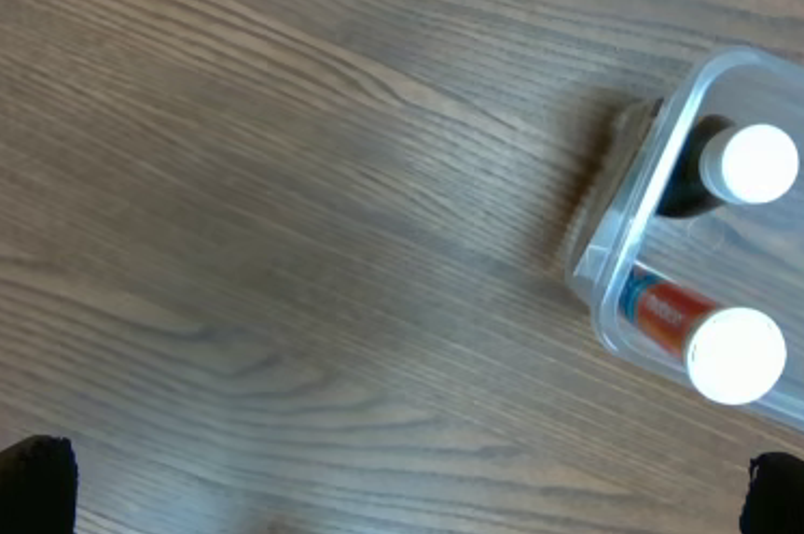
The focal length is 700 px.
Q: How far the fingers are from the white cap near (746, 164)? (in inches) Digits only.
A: 8.4
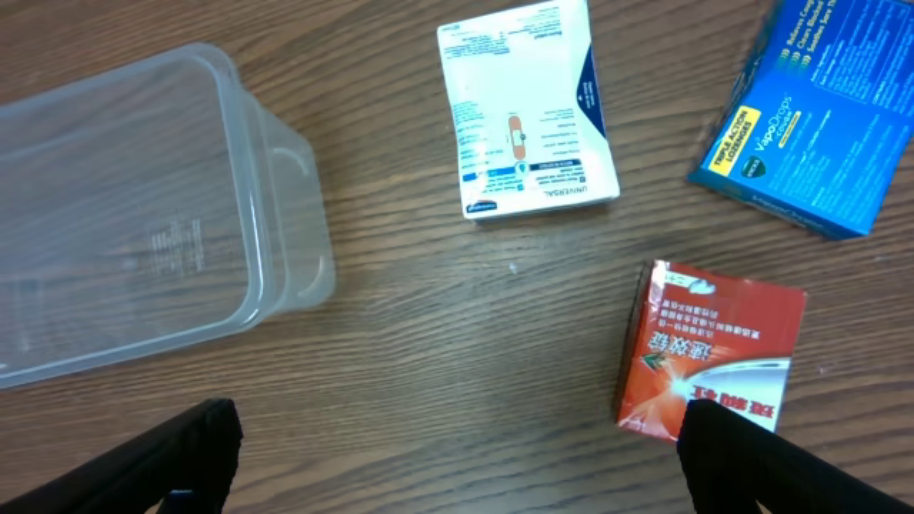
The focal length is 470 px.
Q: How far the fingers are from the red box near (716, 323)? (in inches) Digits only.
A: 7.3
